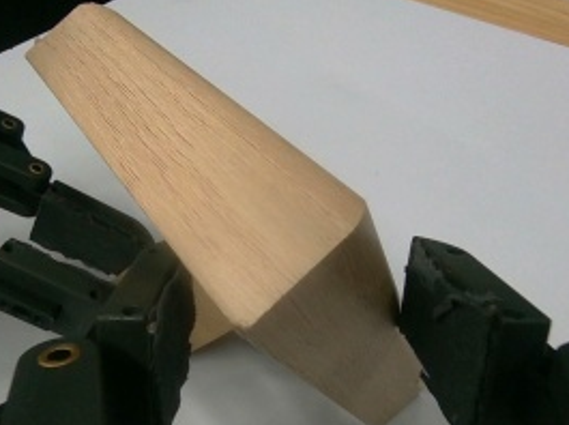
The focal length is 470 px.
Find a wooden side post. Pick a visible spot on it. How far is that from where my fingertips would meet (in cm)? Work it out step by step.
Where the fingertips would meet: at (289, 280), depth ≈ 11.2 cm
Wooden side post: at (265, 224), depth ≈ 7.6 cm
Forward = object depth − fingertip depth = 7.6 − 11.2 = -3.6 cm
Right of the fingertips ≈ -0.7 cm
Down from the fingertips ≈ -1.1 cm
Distance = √(forward² + right² + down²) = √((-3.6)² + (-0.7)² + (-1.1)²) = 3.8 cm
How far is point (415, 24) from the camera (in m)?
0.332
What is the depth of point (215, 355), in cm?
19.6
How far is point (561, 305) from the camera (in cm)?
18.5
